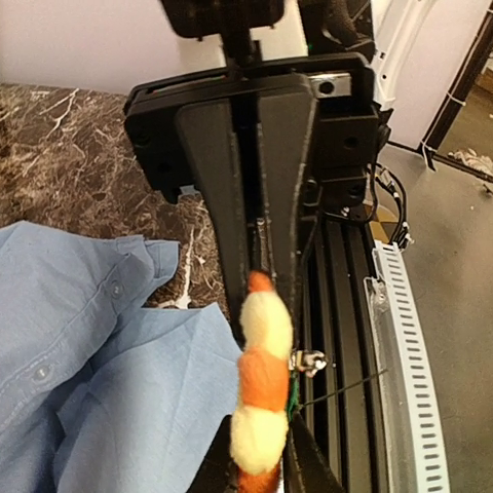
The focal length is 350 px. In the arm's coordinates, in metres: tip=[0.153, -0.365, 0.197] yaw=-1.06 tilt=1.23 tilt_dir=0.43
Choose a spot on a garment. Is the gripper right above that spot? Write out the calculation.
Garment: pixel (57, 317)
Going straight down, the gripper lands at: (254, 431)
Offset right in the picture ~ -0.099 m
Offset up in the picture ~ 0.071 m
Picture right, in the arm's axes = (cos(yaw), sin(yaw)) = (cos(-1.06), sin(-1.06)) = (0.489, -0.872)
Picture up, in the arm's axes = (-sin(yaw), cos(yaw)) = (0.872, 0.489)
Move = offset right * picture right + offset up * picture up = -0.099 * (0.489, -0.872) + 0.071 * (0.872, 0.489) = (0.014, 0.121) m
Target = tip + move = (0.153, -0.365) + (0.014, 0.121) = (0.167, -0.244) m
Length of the move = sqrt(0.014**2 + 0.121**2) = 0.122 m
Lined up (within 0.02 m)? 0.122 >= 0.02, so no
